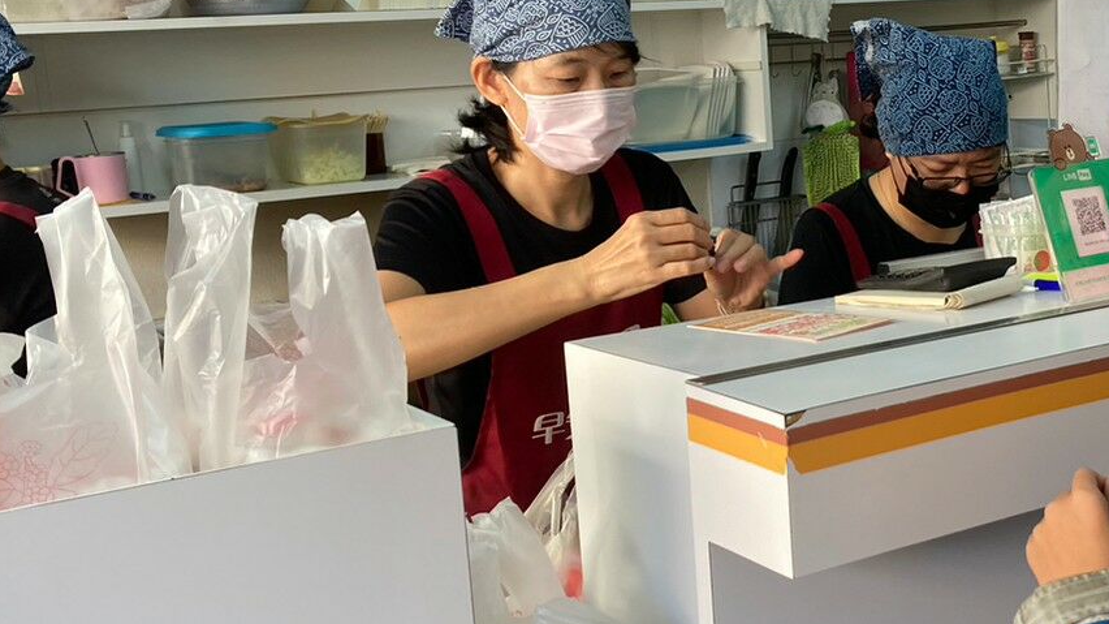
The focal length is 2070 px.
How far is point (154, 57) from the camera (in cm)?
381.4
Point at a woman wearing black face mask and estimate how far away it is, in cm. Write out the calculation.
Position in the image: (919, 164)
Edges: (829, 297), (972, 41)
Size in the image = √((972 − 829)² + (297 − 41)²) = 293 px
True size ≈ 43.6 cm
Distance from the camera = focal length × true size / size in the image = 2070 × 43.6 / 293 = 308.0 cm
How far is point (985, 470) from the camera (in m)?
1.958
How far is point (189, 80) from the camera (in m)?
3.869
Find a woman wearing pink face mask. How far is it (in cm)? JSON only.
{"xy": [544, 222], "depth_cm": 262.4}
